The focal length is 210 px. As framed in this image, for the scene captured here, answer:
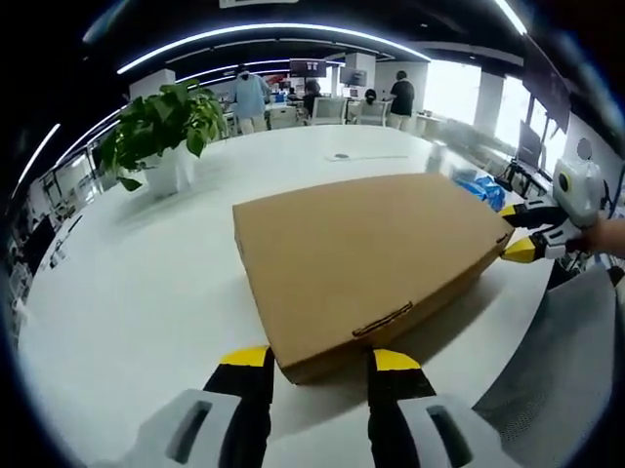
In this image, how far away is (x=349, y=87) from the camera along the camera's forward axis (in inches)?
107.59

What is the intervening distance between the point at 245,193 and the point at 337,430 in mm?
416

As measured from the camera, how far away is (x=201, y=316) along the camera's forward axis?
7.66 inches

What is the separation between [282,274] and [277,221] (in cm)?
5.2

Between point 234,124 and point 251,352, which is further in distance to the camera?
point 234,124

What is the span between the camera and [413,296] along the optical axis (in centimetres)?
10.9

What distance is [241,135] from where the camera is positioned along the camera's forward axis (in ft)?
7.61

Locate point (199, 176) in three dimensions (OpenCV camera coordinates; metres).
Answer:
(-0.348, -0.220, 0.480)

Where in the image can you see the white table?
[127,283]

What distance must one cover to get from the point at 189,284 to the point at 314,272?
0.649 ft

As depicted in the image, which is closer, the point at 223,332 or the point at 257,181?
the point at 223,332

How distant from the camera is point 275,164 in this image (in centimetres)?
50.8

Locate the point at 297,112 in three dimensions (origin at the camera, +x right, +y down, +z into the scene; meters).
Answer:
(-0.365, -2.082, 2.482)

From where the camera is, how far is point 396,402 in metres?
0.06

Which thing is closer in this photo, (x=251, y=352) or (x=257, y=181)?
(x=251, y=352)

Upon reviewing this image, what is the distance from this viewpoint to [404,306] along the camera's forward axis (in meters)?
0.11

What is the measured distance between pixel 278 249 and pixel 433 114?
213.29 inches

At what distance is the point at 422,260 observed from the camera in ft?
0.43
